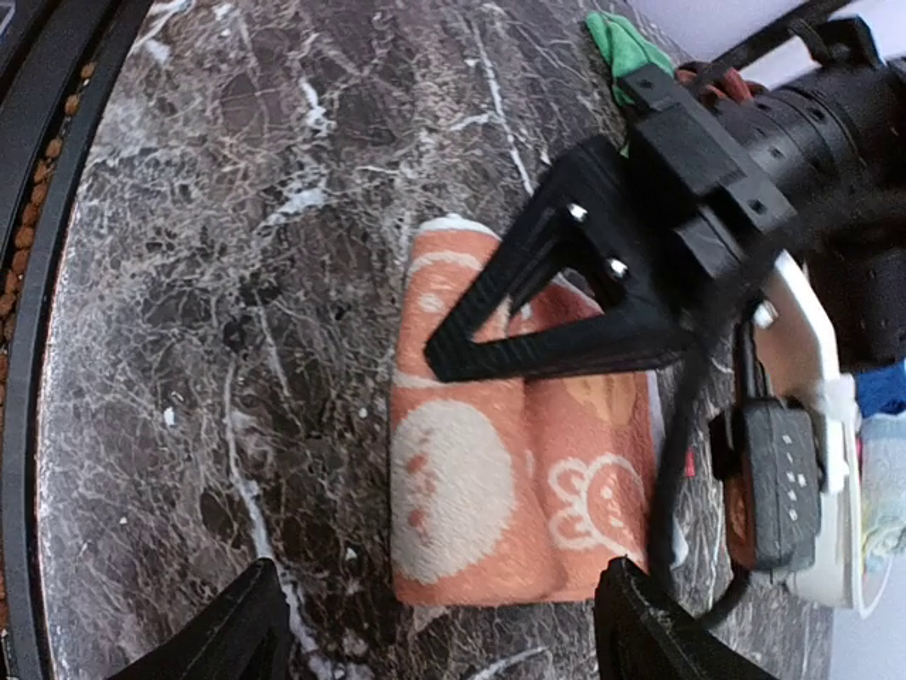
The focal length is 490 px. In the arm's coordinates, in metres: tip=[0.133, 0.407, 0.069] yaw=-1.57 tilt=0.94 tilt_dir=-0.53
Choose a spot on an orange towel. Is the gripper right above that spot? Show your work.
Orange towel: at (482, 524)
Where the gripper would land: (333, 556)
Error right in the image ≈ 0.024 m
Error up in the image ≈ 0.012 m
Image right, in the arm's axes = (cos(yaw), sin(yaw)) = (cos(-1.57), sin(-1.57)) = (0.001, -1.000)
Image up, in the arm's axes = (-sin(yaw), cos(yaw)) = (1.000, 0.001)
Move = error right × image right + error up × image up = 0.024 × (0.001, -1.000) + 0.012 × (1.000, 0.001) = (0.012, -0.024) m
Goal = tip + move = (0.133, 0.407) + (0.012, -0.024) = (0.145, 0.383) m
Length of the move = √(0.012² + (-0.024)²) = 0.027 m
Lined up (within 0.02 m)? 0.027 ≥ 0.02, so no
